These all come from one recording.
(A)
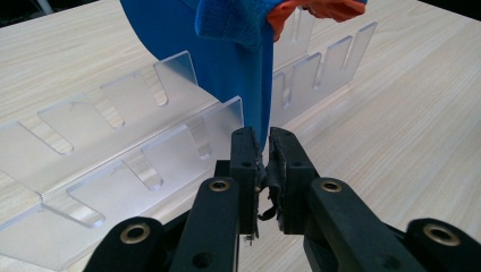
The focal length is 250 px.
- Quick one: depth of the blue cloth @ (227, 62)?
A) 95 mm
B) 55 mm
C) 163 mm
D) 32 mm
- C
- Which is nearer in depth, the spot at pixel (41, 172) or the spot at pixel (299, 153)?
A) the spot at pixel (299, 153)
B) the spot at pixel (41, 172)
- A
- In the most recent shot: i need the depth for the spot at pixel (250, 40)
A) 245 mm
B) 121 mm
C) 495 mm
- B
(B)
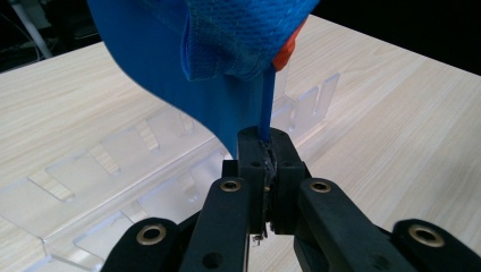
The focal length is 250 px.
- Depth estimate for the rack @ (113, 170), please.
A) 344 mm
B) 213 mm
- B
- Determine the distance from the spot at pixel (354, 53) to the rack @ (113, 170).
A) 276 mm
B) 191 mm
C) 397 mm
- C
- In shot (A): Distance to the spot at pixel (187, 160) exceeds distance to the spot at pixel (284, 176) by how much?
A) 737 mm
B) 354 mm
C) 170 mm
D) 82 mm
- D
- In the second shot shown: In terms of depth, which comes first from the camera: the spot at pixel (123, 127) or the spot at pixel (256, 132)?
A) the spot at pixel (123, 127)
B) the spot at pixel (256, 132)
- B
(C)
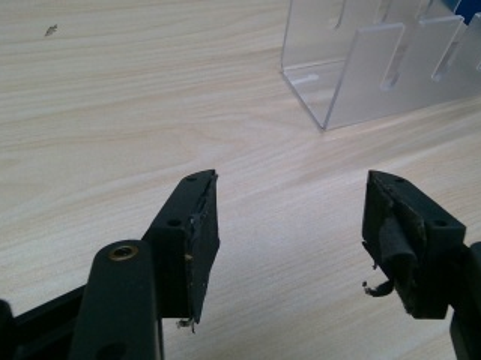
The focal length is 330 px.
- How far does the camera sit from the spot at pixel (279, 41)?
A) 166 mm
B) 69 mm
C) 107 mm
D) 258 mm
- D
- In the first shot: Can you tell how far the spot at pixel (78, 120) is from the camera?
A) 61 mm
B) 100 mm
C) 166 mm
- C
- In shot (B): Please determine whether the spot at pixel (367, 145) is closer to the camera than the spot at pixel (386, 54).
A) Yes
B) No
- A
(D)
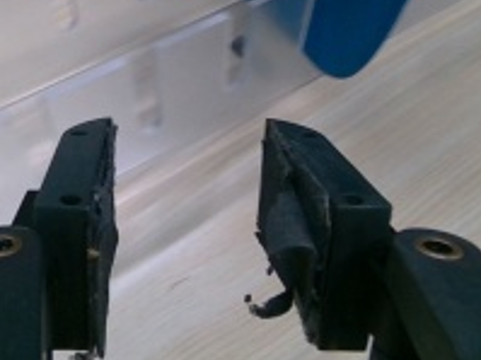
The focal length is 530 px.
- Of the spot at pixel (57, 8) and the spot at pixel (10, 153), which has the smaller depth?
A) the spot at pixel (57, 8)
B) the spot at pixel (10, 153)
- B
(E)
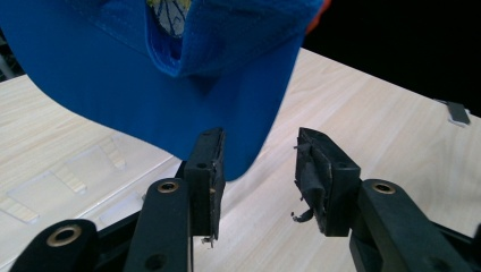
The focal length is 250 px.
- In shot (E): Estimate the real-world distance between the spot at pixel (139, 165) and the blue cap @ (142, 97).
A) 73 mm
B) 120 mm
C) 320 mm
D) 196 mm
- B
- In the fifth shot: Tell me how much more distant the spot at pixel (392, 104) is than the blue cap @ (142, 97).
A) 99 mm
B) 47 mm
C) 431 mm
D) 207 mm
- D
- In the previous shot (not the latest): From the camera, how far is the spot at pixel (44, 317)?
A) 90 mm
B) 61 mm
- B
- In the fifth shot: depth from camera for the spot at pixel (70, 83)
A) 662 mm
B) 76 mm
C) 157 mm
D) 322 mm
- C
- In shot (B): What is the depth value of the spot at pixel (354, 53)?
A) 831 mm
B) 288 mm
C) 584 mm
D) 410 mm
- D
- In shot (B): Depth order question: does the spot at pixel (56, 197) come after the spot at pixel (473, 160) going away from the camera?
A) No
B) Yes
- A
